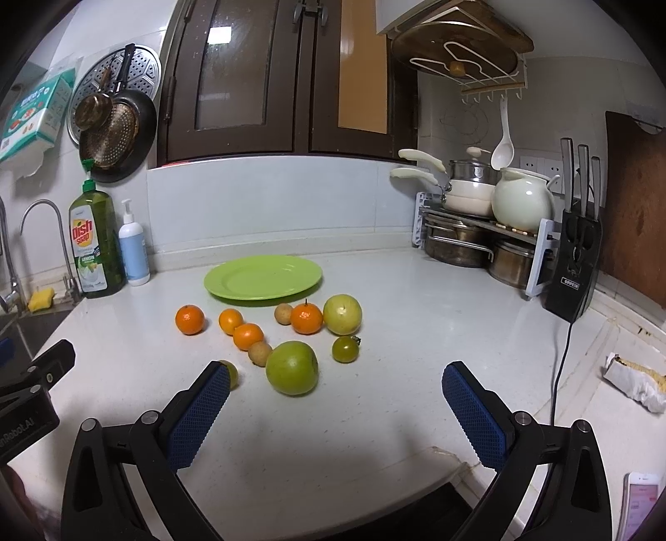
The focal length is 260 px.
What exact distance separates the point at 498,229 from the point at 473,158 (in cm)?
24.2

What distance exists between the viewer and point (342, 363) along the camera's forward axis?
0.888ft

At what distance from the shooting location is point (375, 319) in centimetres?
36.3

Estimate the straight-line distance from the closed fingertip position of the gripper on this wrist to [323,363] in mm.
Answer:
149

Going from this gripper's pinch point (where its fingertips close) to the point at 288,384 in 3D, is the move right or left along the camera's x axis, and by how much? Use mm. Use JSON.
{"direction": "left", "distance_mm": 43}

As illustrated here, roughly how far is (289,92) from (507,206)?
60.3cm

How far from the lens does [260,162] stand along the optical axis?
0.527 metres

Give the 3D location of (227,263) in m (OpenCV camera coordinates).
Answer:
(-0.230, -0.048, 0.507)

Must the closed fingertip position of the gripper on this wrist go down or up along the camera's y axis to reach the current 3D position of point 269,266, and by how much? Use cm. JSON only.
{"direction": "up", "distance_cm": 7.9}

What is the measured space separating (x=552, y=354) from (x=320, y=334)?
33.9 centimetres

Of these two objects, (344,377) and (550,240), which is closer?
(344,377)

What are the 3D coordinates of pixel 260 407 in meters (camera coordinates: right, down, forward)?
(-0.069, 0.110, 0.207)

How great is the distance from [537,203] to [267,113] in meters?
0.665

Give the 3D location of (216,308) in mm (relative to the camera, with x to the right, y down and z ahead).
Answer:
(-188, 36, 371)

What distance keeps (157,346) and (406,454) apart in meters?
0.310

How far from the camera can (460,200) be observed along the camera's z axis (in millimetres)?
565

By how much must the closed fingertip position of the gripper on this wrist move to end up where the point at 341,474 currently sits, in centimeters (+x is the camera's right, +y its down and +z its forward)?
(0.3, 10.0, 2.1)

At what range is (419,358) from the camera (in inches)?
10.94

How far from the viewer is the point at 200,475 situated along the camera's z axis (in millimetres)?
132

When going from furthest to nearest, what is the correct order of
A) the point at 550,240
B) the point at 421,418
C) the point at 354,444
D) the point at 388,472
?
the point at 550,240, the point at 421,418, the point at 354,444, the point at 388,472

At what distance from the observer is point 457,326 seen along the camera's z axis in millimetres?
344

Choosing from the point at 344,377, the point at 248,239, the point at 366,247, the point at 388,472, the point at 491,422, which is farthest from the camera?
the point at 366,247

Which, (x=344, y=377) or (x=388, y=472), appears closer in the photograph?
(x=388, y=472)

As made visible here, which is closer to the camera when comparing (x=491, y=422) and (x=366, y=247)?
(x=491, y=422)

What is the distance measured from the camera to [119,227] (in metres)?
0.434

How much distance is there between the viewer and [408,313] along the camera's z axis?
1.248 feet

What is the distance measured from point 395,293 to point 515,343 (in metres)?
0.225
